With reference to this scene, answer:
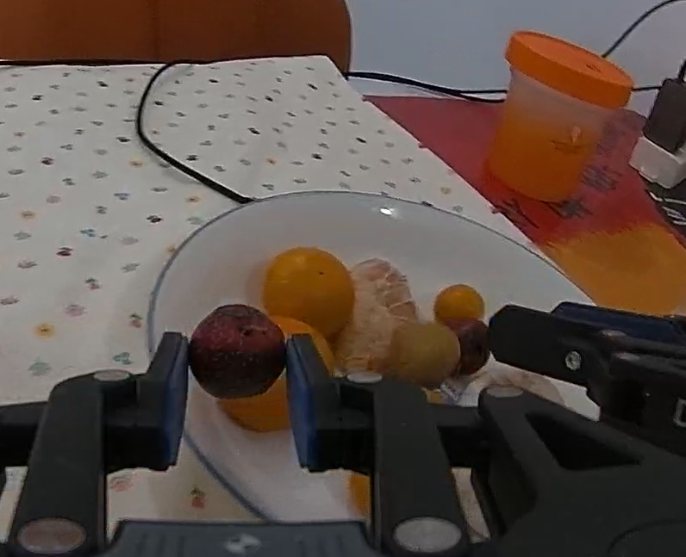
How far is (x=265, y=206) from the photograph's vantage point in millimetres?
287

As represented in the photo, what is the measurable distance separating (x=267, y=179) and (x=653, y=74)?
2.283ft

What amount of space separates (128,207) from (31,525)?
28.3cm

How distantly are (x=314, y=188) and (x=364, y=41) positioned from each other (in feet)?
3.512

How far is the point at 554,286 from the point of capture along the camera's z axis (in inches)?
12.10

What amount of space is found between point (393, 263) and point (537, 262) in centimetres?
7.4

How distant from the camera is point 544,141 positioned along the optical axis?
44.9 cm

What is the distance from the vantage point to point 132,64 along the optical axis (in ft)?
1.580

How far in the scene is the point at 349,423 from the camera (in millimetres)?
106

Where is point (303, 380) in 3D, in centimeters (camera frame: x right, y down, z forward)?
(-0.7, 2.0, 12.3)

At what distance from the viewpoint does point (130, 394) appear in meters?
0.105

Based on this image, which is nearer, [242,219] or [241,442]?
[241,442]

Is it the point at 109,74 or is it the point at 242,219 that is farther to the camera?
the point at 109,74

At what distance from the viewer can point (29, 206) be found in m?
0.301

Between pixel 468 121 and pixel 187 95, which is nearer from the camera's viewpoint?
pixel 187 95

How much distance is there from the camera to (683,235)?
0.511 meters

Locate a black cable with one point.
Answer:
[174, 162]

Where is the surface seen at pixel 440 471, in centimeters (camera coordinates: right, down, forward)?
(1.3, 2.5, 7.9)

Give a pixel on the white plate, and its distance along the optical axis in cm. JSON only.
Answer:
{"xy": [386, 217], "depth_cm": 31.8}

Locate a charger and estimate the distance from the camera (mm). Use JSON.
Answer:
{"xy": [675, 131], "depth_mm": 570}

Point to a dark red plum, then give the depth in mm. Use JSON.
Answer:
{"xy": [237, 350], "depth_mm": 150}
